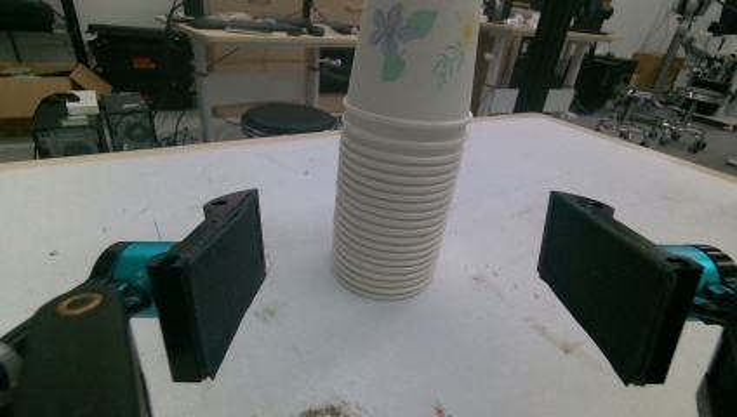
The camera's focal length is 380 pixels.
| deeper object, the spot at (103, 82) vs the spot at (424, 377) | The spot at (103, 82) |
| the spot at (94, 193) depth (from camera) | 31.4 centimetres |
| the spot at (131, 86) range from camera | 236.4 centimetres |
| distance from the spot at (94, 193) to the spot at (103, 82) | 239.4 centimetres |
